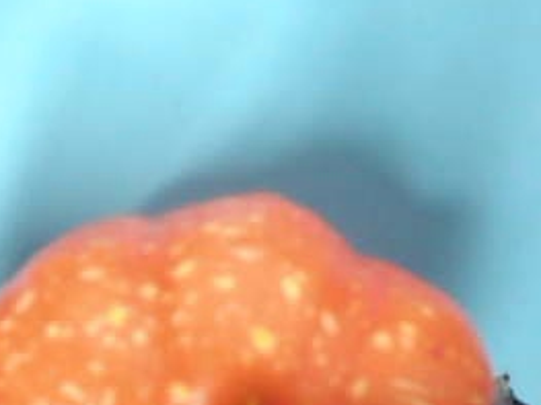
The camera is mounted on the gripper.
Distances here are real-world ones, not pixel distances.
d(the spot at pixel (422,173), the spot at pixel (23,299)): 7.9 centimetres
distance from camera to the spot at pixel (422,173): 15.5 centimetres
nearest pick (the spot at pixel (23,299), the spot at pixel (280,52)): the spot at pixel (23,299)
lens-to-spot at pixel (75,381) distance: 8.9 centimetres
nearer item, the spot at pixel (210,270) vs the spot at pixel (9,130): the spot at pixel (210,270)
